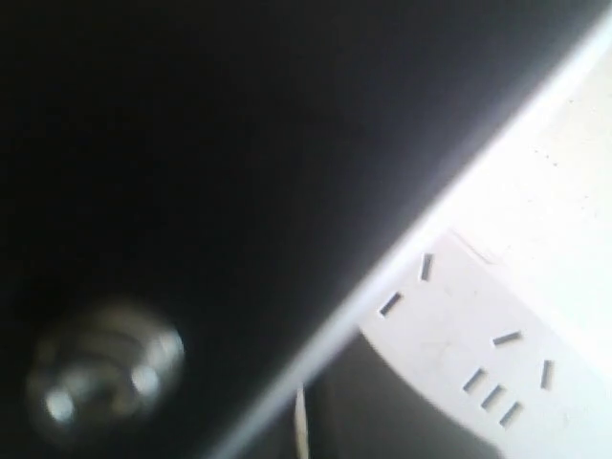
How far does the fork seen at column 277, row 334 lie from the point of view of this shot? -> I can't find the fork in this picture.
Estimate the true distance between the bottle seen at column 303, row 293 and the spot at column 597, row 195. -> I can't tell, because I don't see any bottle.
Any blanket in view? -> no
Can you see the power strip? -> yes
